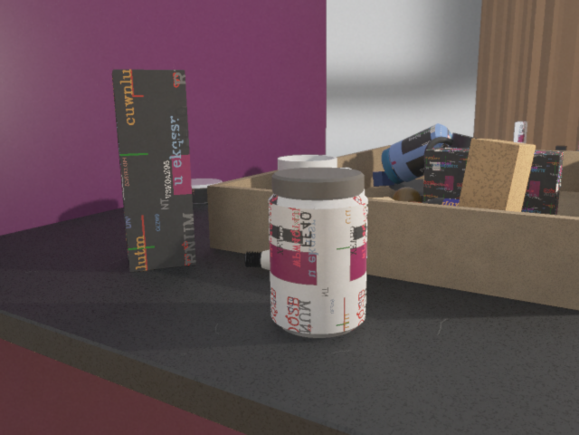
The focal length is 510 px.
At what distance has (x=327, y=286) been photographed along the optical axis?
36.5cm

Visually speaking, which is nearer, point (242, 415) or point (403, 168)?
point (242, 415)

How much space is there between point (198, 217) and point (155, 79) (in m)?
0.315

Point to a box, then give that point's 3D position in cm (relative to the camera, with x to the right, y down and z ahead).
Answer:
(496, 175), at (19.6, -4.0, 48.5)

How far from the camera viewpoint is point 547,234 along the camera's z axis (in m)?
0.420

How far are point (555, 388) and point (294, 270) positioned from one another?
0.180m

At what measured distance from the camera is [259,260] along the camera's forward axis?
51.6cm

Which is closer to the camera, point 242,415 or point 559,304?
point 242,415

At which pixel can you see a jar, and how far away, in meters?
(317, 250), 0.359 meters

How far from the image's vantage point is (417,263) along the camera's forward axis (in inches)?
19.04

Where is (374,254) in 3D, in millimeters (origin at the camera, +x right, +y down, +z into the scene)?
(83, 36, 505)

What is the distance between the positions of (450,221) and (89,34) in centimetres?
61.8

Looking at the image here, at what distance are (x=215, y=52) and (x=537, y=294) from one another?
0.801 metres

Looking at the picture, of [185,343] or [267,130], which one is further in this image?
[267,130]

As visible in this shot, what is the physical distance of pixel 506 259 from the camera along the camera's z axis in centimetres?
44.1

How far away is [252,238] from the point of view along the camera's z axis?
57.9 cm

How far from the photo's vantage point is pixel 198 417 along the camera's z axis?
110.4cm

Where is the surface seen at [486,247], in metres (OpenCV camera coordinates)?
(0.172, 0.026, 0.448)

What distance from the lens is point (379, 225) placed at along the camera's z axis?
49.6cm
